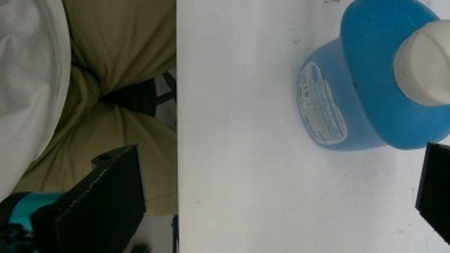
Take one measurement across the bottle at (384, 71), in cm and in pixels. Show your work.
Actual size ≈ 7.7 cm
Edge pixels: (340, 28), (447, 134)
Size in the image = sqrt((447 - 340)^2 + (134 - 28)^2) = 151 px
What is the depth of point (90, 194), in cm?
7.0
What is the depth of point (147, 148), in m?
0.43
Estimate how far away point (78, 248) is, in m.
0.06
